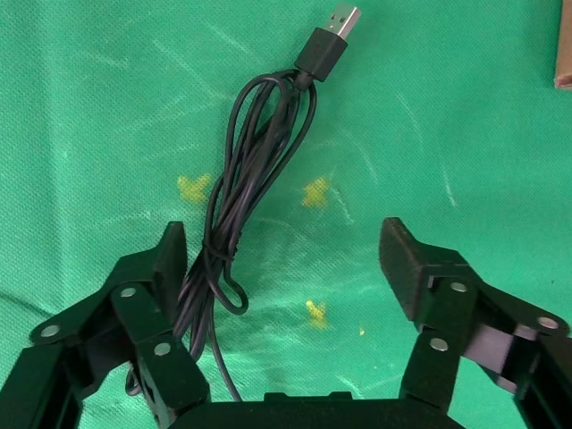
Query: Figure out whether pixel [520, 107] or pixel [244, 167] is nearer the camera.
Result: pixel [244, 167]
Query: What distance separates pixel [365, 278] from the camera? (in cm)
Result: 20.0 centimeters
Query: What depth does the camera see pixel [25, 75] at? (in cm)
Result: 14.6 centimeters
